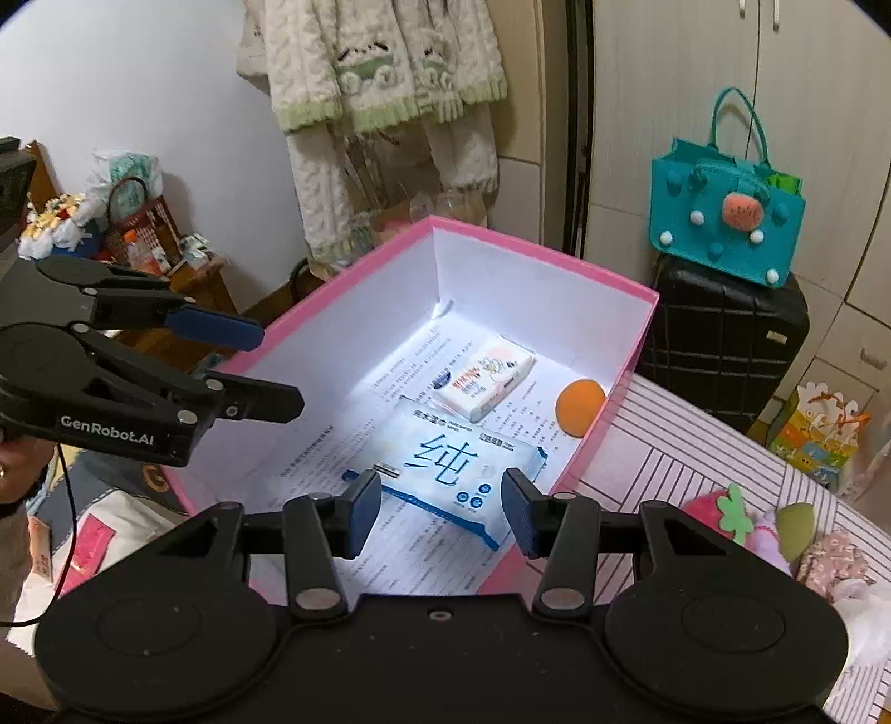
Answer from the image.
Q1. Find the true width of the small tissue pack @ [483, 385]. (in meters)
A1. 0.043

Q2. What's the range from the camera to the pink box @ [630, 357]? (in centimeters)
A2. 21.8

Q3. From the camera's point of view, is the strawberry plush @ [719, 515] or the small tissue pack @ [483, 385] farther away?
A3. small tissue pack

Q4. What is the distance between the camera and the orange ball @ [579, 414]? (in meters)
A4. 0.293

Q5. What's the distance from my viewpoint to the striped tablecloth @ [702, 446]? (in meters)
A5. 0.291

